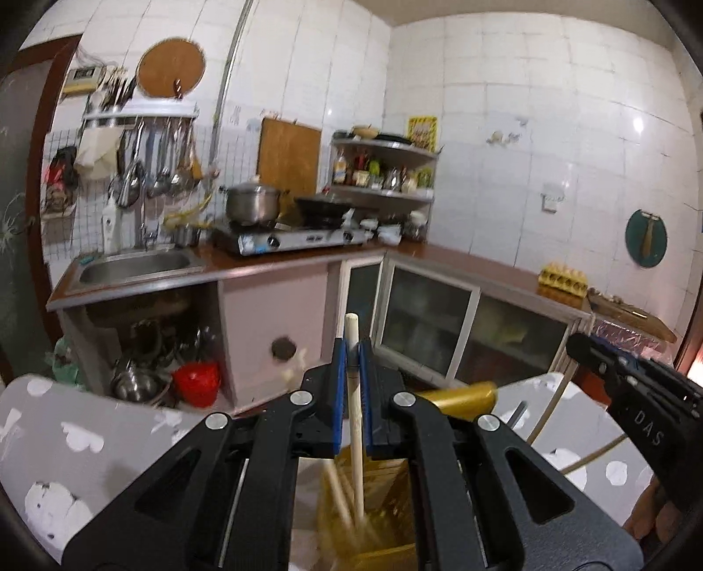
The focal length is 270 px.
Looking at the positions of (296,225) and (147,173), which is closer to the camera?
(147,173)

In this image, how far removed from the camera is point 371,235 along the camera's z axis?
5.585ft

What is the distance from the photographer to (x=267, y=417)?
0.207 feet

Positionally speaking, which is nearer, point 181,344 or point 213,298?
point 213,298

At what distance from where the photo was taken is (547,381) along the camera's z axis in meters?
0.402

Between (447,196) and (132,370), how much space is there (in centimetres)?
205.0

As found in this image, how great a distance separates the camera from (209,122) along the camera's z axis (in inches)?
41.75

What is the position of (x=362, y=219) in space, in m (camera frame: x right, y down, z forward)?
(0.080, -0.442, 1.975)

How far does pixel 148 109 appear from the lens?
762 mm

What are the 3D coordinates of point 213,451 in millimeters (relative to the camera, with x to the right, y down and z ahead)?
(-33, 41, 48)

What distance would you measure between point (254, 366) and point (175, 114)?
3.947 feet

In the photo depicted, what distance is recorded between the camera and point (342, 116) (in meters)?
1.664

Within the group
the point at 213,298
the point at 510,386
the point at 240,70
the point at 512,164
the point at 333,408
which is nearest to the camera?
the point at 333,408

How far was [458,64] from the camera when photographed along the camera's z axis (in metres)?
1.406

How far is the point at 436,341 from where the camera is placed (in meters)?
1.359

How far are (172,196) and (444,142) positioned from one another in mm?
1719

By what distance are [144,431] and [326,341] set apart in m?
1.189

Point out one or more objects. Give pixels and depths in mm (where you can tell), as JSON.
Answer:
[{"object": "stove", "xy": [289, 239], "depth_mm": 1072}, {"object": "sink", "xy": [131, 263], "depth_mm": 781}, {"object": "pale wooden chopstick", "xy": [353, 395]}, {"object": "yellow utensil holder", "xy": [465, 395], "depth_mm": 163}]
